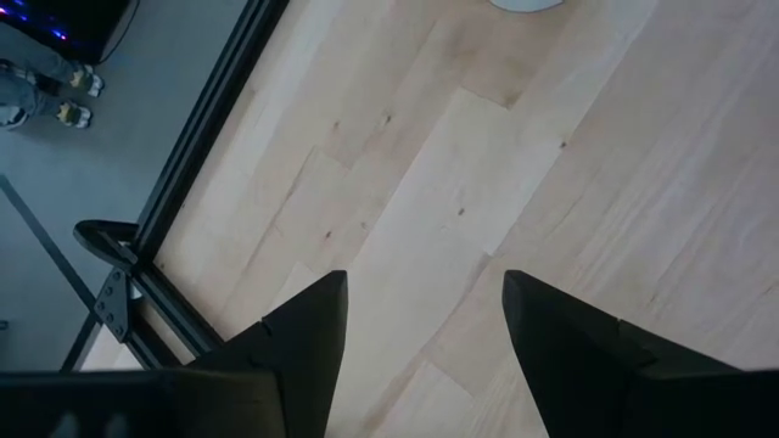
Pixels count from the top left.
| the black frame rail at 125,243 from gripper fingertips | 43.9 cm |
